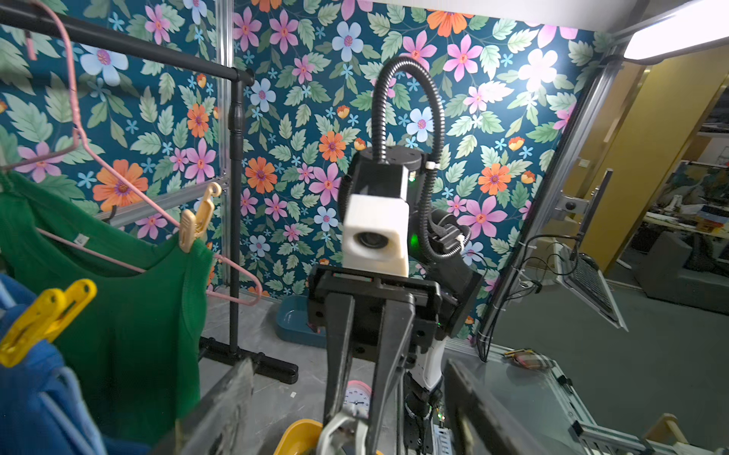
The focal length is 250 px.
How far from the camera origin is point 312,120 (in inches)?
32.53

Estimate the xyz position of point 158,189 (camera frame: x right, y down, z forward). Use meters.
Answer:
(-0.511, -0.100, 0.671)

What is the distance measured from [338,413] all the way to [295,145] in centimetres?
82.5

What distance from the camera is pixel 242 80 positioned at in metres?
0.497

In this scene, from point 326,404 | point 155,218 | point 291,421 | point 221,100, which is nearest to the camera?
point 326,404

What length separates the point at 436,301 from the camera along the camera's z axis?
20.3cm

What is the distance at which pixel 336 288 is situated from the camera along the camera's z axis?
198 millimetres

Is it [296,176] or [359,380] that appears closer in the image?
[359,380]

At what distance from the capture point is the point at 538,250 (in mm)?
900

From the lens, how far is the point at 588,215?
0.618 m

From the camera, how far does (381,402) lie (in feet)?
0.520

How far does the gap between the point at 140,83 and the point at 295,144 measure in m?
0.408

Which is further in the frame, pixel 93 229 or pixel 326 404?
pixel 93 229

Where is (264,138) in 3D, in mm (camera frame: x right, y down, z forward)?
(-301, -291, 872)

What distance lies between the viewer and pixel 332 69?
764 mm

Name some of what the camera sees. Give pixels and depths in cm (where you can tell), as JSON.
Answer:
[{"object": "yellow clothespin", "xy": [43, 319]}, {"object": "beige clothespin", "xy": [195, 220], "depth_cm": 25.8}]

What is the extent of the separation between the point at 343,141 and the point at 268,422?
0.767 metres

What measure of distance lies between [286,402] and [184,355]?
1.573 ft
